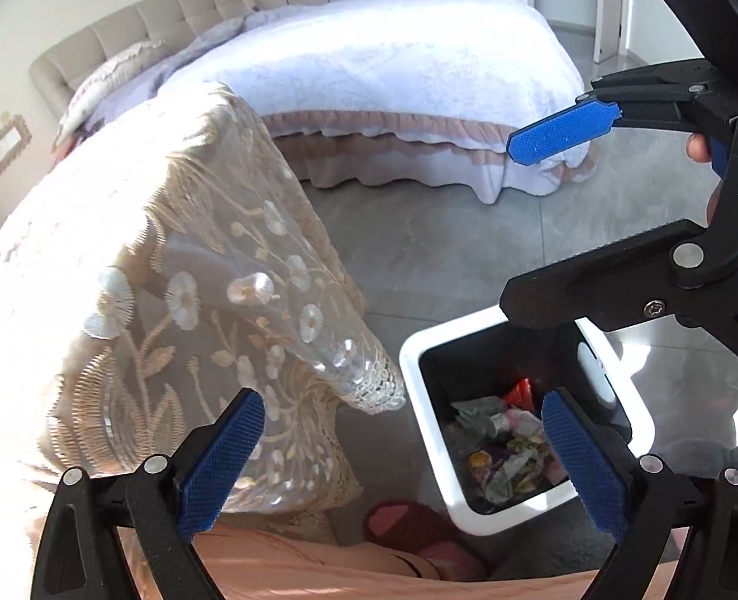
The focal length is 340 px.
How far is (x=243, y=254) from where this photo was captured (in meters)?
0.156

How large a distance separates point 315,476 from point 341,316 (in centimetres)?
14.3

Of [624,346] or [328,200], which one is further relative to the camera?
[328,200]

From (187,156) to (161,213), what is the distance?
4.2 centimetres

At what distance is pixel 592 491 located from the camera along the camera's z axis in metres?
0.064

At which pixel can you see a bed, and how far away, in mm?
[388,71], 648 mm

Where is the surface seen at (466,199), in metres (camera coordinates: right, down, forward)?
(0.260, -0.271, 0.874)

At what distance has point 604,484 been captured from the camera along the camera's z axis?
6.0 cm

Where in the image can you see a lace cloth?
(175, 283)

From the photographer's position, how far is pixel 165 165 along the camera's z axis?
13.0 centimetres

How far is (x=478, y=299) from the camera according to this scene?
0.690 m

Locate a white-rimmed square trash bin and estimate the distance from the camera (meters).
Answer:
(427,342), 0.338 meters

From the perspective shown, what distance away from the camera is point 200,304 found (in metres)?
0.140

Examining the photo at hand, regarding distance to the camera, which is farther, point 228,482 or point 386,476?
point 386,476

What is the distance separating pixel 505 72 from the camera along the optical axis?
0.549 meters

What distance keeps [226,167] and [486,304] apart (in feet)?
2.009

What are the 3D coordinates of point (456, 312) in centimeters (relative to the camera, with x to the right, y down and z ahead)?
(17.7, 2.5, 68.7)

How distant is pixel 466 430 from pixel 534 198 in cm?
66.4

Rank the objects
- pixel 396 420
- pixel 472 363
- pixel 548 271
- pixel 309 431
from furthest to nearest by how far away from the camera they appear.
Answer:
pixel 396 420
pixel 472 363
pixel 309 431
pixel 548 271

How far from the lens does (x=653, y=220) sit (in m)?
0.687
